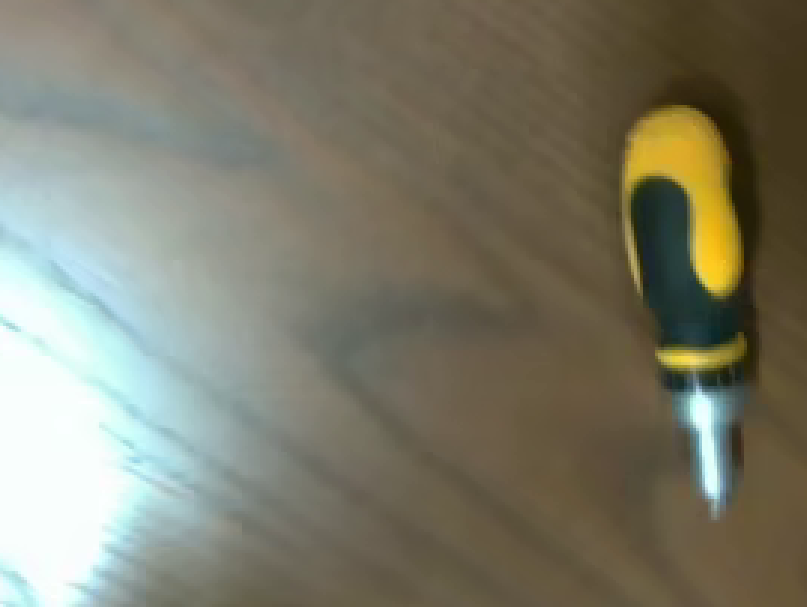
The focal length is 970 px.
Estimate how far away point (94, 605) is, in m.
0.302
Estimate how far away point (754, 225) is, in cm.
27.6
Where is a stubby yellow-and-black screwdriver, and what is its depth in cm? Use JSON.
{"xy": [676, 171], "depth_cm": 24.3}
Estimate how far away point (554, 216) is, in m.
0.273
